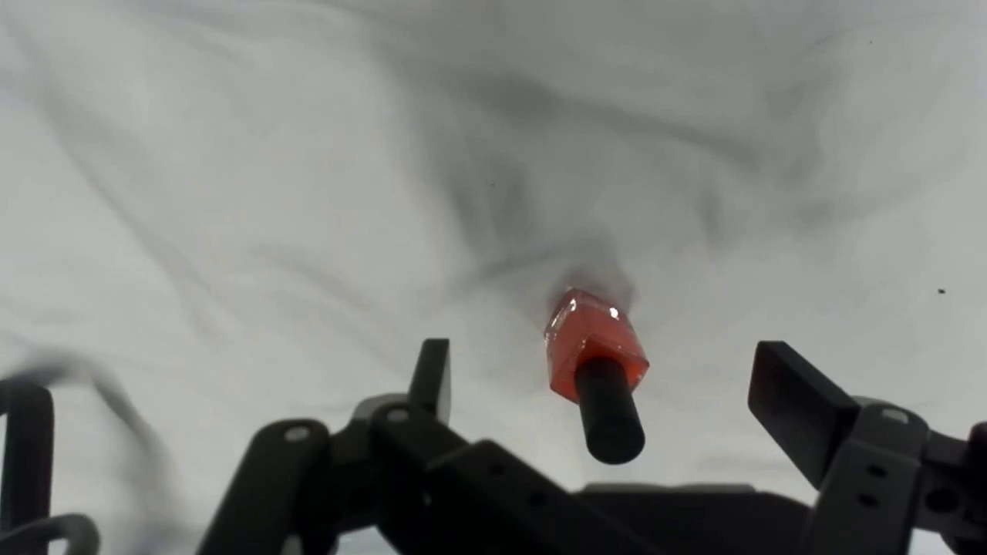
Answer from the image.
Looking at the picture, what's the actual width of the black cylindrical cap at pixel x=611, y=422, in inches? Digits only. 0.7
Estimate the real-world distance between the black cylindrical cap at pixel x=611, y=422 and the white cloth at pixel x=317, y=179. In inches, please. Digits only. 5.6
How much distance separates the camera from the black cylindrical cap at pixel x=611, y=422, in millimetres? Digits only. 166
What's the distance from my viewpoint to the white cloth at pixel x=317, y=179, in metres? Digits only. 0.220
